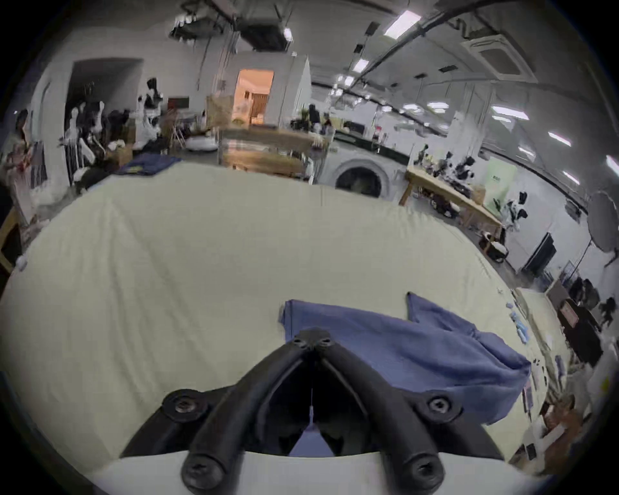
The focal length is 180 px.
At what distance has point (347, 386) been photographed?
0.217 feet

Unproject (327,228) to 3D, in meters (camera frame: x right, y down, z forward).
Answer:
(0.049, -0.054, 0.501)

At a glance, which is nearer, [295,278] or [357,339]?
[357,339]

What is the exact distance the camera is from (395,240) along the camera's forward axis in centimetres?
54.6

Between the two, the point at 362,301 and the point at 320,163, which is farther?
the point at 320,163

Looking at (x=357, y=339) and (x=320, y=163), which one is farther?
(x=320, y=163)

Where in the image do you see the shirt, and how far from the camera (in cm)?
(419, 351), 22.9 cm

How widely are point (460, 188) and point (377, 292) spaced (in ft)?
7.250

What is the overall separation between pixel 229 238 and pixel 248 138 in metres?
1.103

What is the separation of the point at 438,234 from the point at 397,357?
703 millimetres

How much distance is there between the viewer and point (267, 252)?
1.199ft

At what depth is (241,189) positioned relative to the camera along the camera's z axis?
22.85 inches

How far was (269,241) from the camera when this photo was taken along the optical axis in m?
0.394

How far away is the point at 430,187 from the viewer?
3.892ft

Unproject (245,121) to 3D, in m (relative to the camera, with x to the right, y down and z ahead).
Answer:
(-0.536, -1.052, 1.233)

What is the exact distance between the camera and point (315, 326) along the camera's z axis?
0.769 ft

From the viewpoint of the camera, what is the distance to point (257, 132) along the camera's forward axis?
1073mm

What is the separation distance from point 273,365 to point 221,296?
220 mm
